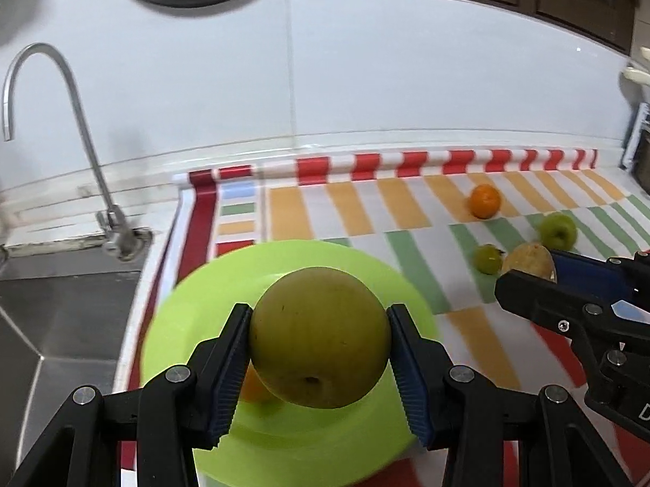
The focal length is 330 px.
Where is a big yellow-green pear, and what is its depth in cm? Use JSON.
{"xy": [319, 338], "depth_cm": 9.4}
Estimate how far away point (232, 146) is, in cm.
40.3
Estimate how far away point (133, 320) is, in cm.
26.1
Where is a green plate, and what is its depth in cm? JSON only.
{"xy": [334, 448], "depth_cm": 16.9}
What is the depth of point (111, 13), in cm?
26.4
